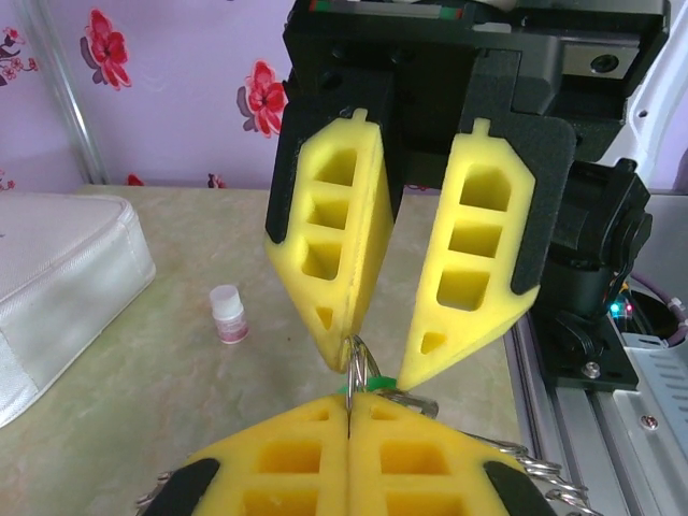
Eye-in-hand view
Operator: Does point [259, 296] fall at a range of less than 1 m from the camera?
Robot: yes
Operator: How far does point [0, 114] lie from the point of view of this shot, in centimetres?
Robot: 64.3 cm
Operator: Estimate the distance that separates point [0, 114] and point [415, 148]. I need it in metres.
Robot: 0.767 m
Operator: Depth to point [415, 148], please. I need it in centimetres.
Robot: 14.2 cm
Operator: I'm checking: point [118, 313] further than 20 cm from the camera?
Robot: yes
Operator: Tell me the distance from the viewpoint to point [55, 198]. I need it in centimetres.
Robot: 47.8 cm
